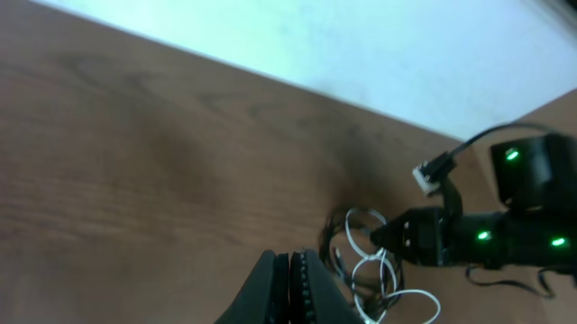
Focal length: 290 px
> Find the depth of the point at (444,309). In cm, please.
57.3
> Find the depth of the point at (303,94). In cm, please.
64.9
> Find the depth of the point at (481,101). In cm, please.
78.4
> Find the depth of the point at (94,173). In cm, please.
37.1
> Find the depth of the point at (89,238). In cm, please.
33.8
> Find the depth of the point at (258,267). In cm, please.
7.8
